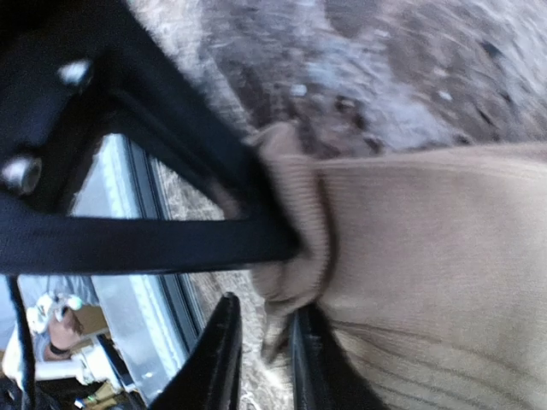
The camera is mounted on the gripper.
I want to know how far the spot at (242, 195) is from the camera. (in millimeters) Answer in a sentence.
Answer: From the look of it, the spot at (242, 195) is 67 millimetres from the camera.
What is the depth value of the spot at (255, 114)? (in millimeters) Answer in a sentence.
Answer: The spot at (255, 114) has a depth from the camera of 92 millimetres.
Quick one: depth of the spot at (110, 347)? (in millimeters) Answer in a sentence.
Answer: Seen from the camera, the spot at (110, 347) lies at a depth of 712 millimetres.
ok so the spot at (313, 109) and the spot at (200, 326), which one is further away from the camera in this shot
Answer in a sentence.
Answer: Comparing the spot at (200, 326) and the spot at (313, 109), the more distant object is the spot at (200, 326).
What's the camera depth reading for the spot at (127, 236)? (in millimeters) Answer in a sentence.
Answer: The image puts the spot at (127, 236) at a depth of 48 millimetres.
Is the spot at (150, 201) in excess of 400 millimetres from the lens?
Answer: No
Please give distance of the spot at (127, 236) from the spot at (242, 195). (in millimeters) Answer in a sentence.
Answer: The spot at (127, 236) and the spot at (242, 195) are 28 millimetres apart.
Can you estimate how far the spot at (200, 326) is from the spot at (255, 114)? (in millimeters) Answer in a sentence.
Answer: Going straight from the spot at (255, 114) to the spot at (200, 326) covers 129 millimetres.
